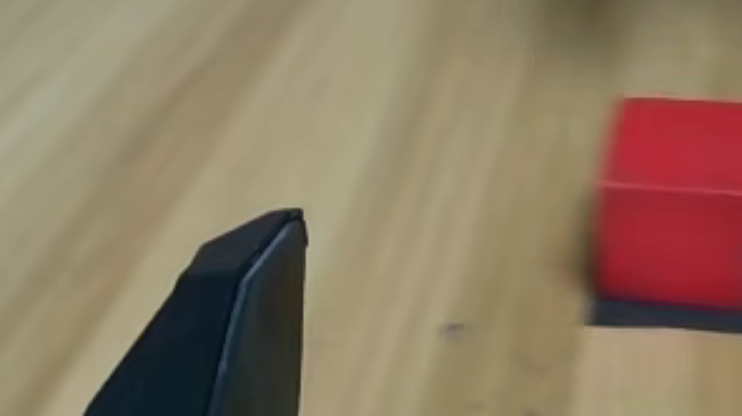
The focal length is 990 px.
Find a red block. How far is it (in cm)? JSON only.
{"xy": [678, 199], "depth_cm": 24.4}
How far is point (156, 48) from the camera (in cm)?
41.0
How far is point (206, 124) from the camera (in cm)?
36.1
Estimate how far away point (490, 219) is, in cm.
30.2
